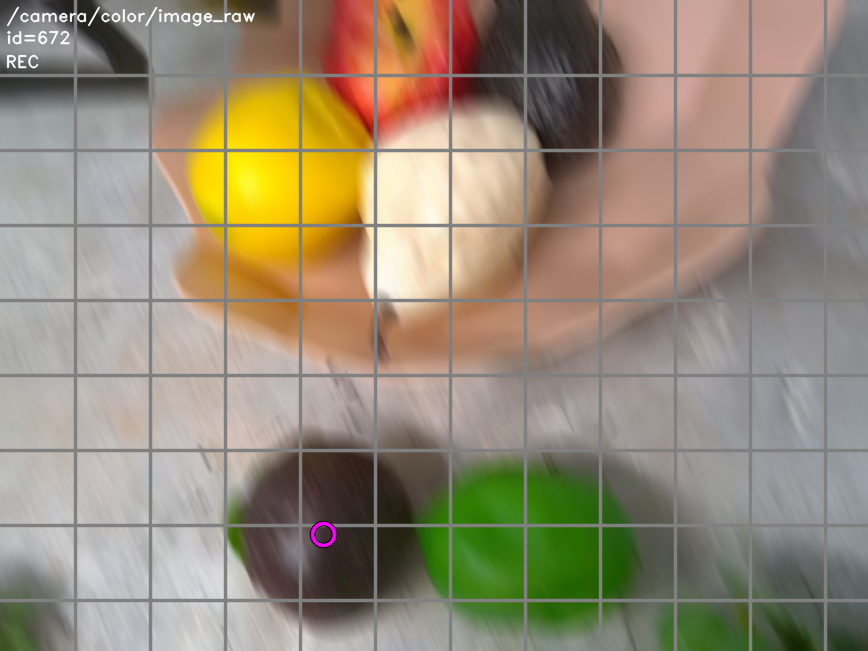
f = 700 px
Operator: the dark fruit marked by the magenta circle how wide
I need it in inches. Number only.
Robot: 2.2
